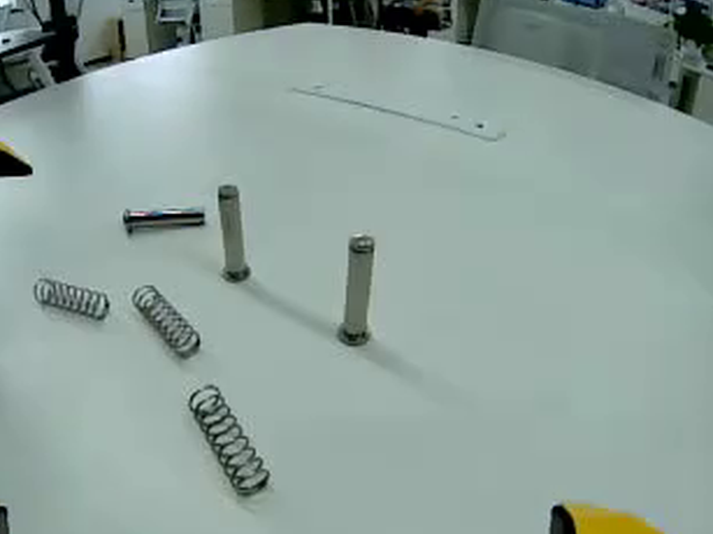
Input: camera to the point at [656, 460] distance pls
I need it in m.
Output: approximately 0.193 m
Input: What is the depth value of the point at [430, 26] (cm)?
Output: approximately 381.4 cm
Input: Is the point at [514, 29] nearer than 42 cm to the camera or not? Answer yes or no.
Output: no
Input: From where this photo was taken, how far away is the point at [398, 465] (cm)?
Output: approximately 19.2 cm
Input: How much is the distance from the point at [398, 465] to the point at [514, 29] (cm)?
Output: approximately 108.0 cm
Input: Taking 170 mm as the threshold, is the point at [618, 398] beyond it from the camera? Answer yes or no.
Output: yes
